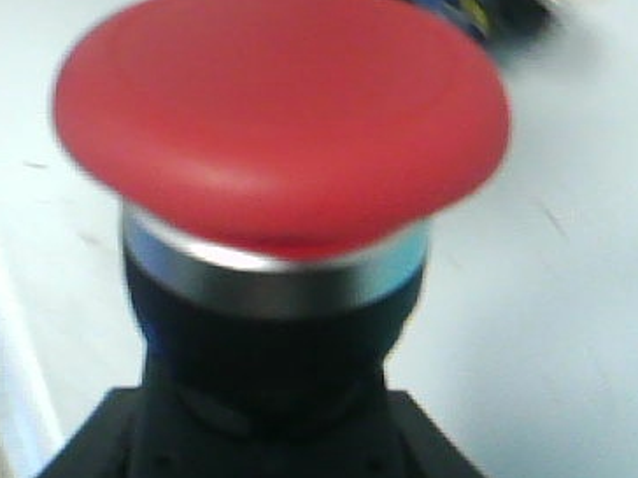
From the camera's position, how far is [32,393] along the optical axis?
0.304m

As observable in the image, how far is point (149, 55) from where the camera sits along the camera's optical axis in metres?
0.079

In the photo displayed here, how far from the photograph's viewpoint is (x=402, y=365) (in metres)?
0.332

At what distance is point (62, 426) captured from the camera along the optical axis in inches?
11.72

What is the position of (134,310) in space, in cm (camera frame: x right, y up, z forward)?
(-1.9, -0.7, 8.7)

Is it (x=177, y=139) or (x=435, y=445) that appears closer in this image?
(x=177, y=139)

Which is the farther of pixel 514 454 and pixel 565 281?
pixel 565 281

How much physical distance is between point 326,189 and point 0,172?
0.920 ft

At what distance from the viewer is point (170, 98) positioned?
7.3 cm

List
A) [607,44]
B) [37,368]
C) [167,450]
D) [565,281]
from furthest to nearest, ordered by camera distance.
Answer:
[607,44], [565,281], [37,368], [167,450]

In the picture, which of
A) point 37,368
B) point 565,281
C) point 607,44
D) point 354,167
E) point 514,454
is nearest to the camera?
point 354,167

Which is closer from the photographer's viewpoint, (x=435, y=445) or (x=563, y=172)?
(x=435, y=445)

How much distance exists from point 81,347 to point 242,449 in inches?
9.26

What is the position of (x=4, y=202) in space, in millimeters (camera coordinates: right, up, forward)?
(-119, 14, 319)

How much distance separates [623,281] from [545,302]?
0.115 feet

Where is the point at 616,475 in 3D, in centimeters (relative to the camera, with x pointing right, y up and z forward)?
(11.2, -9.0, 33.8)

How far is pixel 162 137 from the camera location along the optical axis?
0.071m

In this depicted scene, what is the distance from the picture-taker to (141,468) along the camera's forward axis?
3.46 inches

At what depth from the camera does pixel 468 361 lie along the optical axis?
0.340 metres

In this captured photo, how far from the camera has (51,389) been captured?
303mm

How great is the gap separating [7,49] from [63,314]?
0.108m

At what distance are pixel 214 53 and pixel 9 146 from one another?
0.882ft
